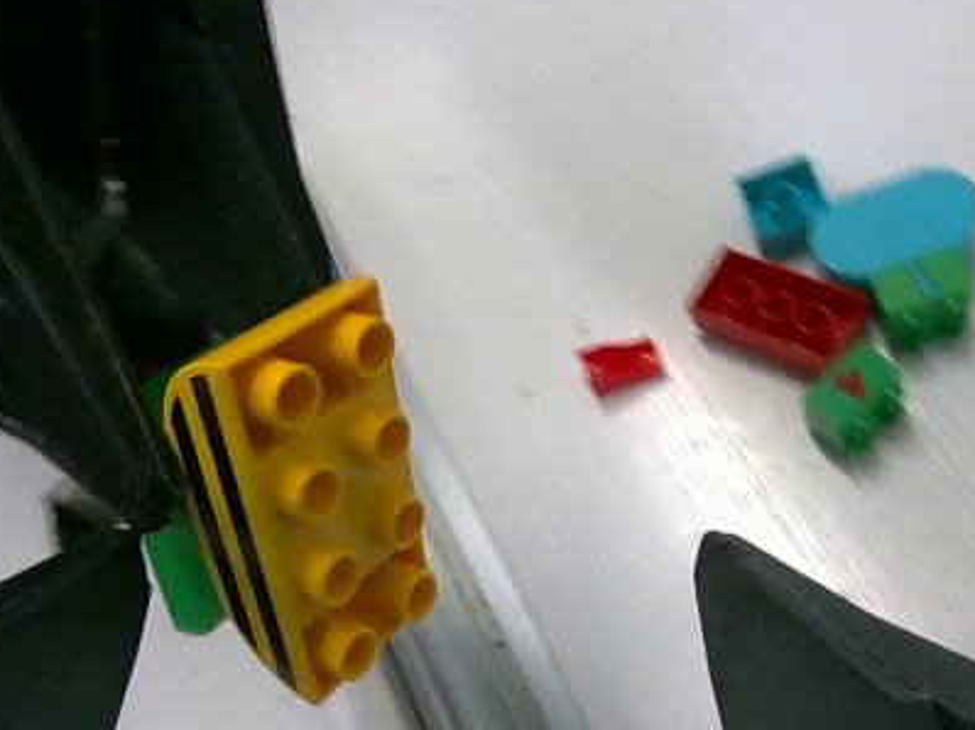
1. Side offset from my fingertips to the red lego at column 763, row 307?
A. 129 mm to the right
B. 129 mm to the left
A
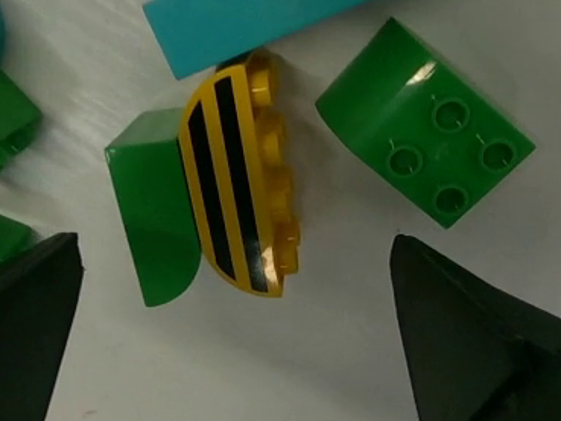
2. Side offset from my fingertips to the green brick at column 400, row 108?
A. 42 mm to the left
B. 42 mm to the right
B
